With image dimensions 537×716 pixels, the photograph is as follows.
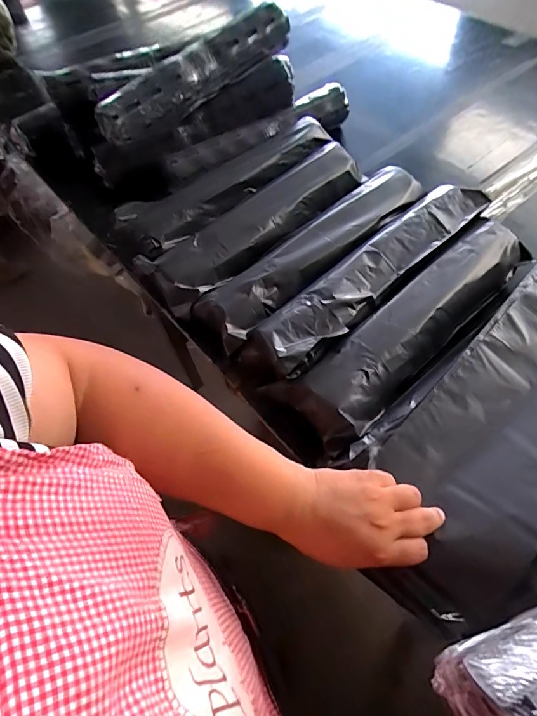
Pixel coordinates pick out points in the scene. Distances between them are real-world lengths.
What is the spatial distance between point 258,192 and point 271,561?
3.149ft

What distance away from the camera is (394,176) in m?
0.677

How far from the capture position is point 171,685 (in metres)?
0.211

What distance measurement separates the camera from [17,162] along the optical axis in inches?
63.35

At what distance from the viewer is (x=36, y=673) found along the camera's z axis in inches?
6.20

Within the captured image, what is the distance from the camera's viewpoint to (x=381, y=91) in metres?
0.948

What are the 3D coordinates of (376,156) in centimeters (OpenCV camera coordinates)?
(22.1, -41.4, 84.5)

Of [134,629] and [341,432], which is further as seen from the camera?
[341,432]

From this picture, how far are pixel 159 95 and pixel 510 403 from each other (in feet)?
2.410

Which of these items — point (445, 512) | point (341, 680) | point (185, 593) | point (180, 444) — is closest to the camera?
point (185, 593)

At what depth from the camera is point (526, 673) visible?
0.205 meters

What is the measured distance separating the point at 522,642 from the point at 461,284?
1.451 feet

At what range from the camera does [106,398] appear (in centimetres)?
31.6

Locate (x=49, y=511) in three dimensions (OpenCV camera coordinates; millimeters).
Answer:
(-110, 77, 207)

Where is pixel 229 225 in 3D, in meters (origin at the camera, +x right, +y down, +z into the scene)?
(-0.060, -0.202, 0.628)

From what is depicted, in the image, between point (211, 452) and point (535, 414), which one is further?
point (535, 414)

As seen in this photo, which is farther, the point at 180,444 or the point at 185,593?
the point at 180,444

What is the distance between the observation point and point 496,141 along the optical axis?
82.6 centimetres

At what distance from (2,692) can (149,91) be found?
84.3 centimetres

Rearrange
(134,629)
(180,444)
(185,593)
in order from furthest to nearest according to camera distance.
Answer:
1. (180,444)
2. (185,593)
3. (134,629)

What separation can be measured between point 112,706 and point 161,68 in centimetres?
87.1

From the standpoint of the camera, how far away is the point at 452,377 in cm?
45.5

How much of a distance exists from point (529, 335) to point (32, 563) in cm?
51.8
